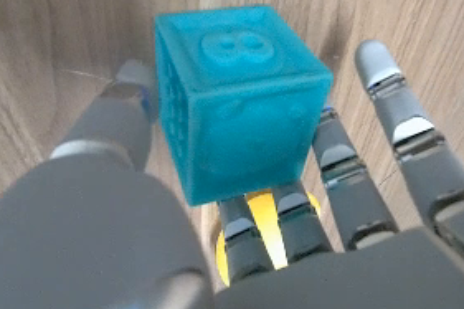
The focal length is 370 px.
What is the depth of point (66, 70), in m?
0.153
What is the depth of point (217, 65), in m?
0.132
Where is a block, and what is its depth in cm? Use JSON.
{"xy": [240, 99], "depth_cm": 12.7}
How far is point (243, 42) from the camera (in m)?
0.143
